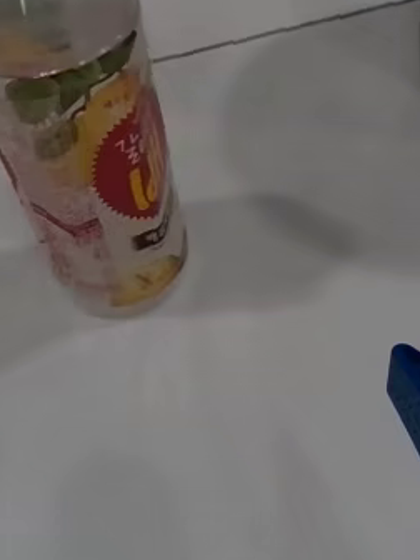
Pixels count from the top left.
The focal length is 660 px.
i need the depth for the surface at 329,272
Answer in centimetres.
It's about 31.4 cm away.
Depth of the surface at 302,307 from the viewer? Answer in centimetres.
Around 30.5 cm.
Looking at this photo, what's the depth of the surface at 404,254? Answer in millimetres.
I'd say 316 mm.
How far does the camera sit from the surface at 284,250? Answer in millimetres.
About 325 mm from the camera.
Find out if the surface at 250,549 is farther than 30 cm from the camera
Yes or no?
no
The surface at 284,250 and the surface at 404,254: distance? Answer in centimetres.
About 5.5 cm apart.
